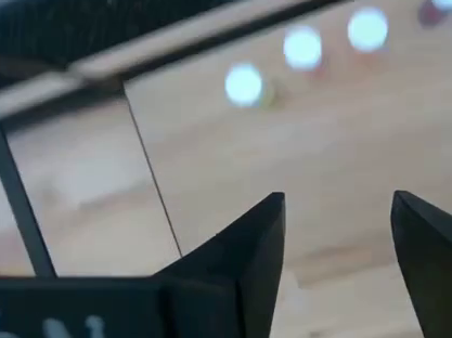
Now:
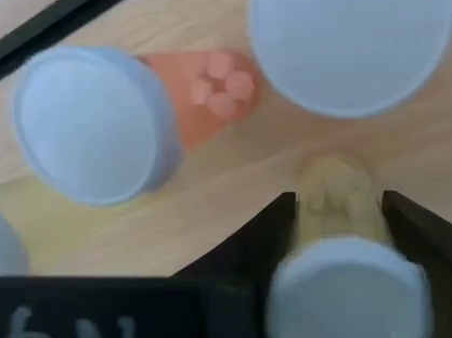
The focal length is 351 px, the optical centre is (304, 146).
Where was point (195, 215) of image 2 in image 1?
[276, 116]
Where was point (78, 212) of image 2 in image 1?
[220, 113]
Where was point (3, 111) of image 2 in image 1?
[200, 65]
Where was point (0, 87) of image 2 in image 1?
[203, 55]
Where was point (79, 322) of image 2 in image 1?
on the gripper
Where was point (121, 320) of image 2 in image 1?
on the gripper
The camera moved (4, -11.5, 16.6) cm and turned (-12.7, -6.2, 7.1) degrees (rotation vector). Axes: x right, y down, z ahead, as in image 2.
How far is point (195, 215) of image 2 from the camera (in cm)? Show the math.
Same point in image 1: (276, 116)
Lens distortion: small
Corrected for the turn = (276, 116) rotated by (12.7, 6.2, -7.1) degrees = (305, 37)
Shift in y = 37 − 215 = -178 px
Pixels from centre = 37 − 146 = -109 px
Depth = (focal length × move down − pixels from centre × move ahead) / shift = (351 × (-11.5) − (-109) × 16.6) / (-178) = (-4036.5 − (-1809.4)) / (-178) = -2227.1 / (-178) = 12.5 cm
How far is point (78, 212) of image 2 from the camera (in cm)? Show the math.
Same point in image 1: (220, 113)
Lens distortion: small
Corrected for the turn = (220, 113) rotated by (12.7, 6.2, -7.1) degrees = (248, 42)
Shift in x = 248 − 78 = 170 px
Pixels from centre = 248 − 304 = -56 px
Depth = (focal length × move right − pixels from centre × move ahead) / shift = (351 × 4 − (-56) × 16.6) / 170 = (1404 − (-929.6)) / 170 = 2333.6 / 170 = 13.7 cm
